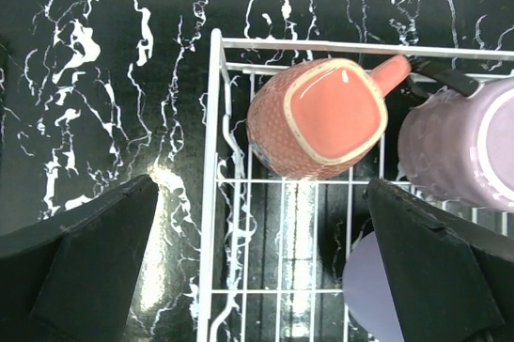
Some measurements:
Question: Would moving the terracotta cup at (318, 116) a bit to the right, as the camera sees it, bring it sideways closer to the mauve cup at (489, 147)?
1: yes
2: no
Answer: 1

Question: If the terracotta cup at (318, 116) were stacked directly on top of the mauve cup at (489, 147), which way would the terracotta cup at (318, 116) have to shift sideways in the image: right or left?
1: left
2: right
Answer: 2

